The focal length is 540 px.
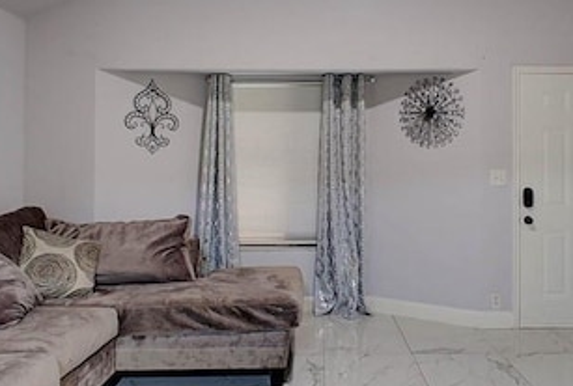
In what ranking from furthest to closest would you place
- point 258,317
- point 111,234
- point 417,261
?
point 417,261 > point 111,234 > point 258,317

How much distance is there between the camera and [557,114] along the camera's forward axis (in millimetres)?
3878

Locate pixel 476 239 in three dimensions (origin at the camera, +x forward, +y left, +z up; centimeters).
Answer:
(396, -144, -35)

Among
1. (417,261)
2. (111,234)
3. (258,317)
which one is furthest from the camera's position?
(417,261)

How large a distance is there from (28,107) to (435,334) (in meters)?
3.43

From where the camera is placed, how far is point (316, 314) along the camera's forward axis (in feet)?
14.6

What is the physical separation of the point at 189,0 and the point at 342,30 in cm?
114

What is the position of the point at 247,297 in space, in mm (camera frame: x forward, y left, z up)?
(2951, 204, -564)

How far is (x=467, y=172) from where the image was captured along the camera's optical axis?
398 centimetres

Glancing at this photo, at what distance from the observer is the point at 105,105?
13.6ft

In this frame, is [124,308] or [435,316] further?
[435,316]

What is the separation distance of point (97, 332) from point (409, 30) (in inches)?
113

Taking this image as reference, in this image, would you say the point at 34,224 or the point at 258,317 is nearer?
the point at 258,317

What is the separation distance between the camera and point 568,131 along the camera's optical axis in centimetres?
388

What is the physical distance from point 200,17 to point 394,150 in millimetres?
1820

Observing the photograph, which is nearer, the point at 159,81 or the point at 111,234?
the point at 111,234

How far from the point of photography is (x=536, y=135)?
389 centimetres

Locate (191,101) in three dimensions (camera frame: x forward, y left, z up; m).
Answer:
(4.53, 0.78, 0.77)

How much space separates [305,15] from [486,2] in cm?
135

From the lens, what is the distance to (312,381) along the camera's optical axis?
9.92ft

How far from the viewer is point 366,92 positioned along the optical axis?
14.6 feet

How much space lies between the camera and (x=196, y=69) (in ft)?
13.1

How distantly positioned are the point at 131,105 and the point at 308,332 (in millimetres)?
2221
